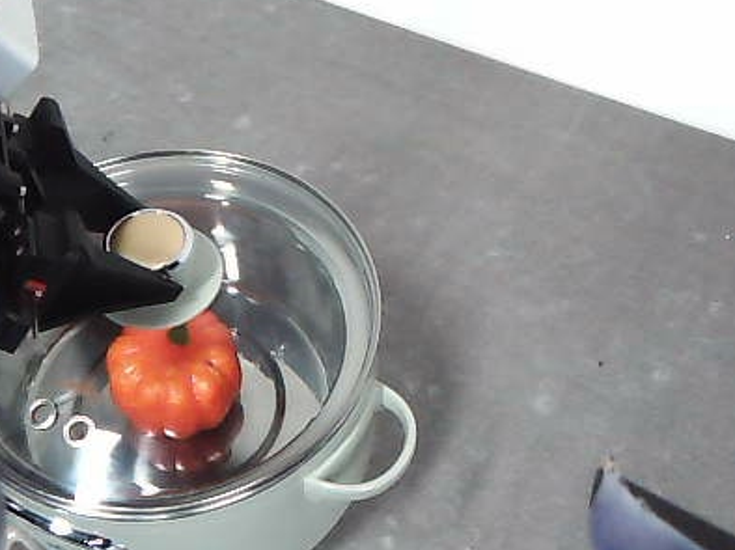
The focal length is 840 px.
(1) If a hand at the photo's centre retreats from the lid near (x=250, y=284), does it go right or left?
[a] left
[b] right
Solution: b
(2) If this photo were rotated 180 degrees, which would then sit nearer the top edge, the pumpkin near (x=176, y=373) or the lid near (x=250, y=284)?
[a] the pumpkin
[b] the lid
Solution: a
(3) If the gripper moved sideways into the pumpkin near (x=176, y=373), which side of the gripper, left or right, would trail behind the contact, as the camera sees it?
[a] right
[b] left
Solution: a
(4) Which is safer from a crop that removes the bottom part of the photo, the lid near (x=250, y=284) or the pumpkin near (x=176, y=373)?
[a] the lid
[b] the pumpkin
Solution: a
